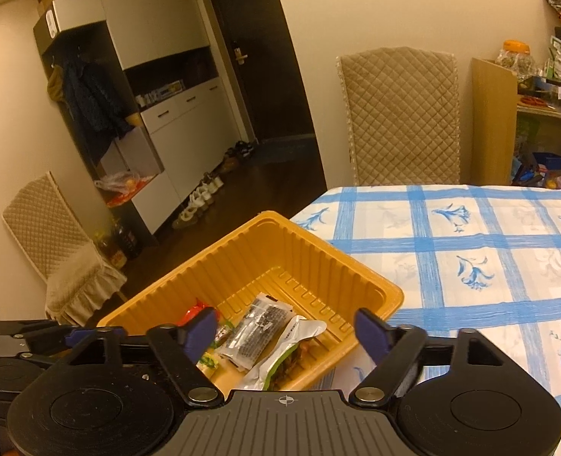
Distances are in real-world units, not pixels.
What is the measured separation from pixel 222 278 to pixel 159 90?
2.406 metres

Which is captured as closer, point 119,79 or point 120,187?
point 119,79

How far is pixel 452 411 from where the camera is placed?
4.3 cm

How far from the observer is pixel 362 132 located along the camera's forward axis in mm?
971

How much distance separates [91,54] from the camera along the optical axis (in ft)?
4.788

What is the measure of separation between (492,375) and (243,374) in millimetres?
256

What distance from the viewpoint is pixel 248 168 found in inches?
105.44

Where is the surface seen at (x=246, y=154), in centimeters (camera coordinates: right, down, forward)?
(-34.1, -74.1, 281.1)

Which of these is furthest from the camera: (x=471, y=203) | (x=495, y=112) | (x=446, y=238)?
(x=495, y=112)

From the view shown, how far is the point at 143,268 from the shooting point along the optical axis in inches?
71.46

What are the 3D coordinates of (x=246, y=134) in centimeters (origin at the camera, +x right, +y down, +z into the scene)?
(-38.1, -103.2, 302.0)

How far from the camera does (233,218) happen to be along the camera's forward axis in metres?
2.020

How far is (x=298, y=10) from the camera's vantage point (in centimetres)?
92.8

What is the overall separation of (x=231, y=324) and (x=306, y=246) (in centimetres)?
12.5

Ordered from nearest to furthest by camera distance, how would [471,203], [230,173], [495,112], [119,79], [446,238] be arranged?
[446,238]
[471,203]
[495,112]
[119,79]
[230,173]

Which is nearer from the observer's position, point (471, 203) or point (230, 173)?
point (471, 203)

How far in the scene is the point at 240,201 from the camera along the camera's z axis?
2189mm

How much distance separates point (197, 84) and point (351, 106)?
2072 mm

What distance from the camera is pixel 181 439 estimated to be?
40 mm

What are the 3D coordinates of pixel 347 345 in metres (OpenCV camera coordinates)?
(0.050, 0.087, 0.195)

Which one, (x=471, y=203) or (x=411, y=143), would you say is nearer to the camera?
(x=471, y=203)

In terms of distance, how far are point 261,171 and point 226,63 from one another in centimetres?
127.1

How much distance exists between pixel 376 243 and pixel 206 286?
0.226m
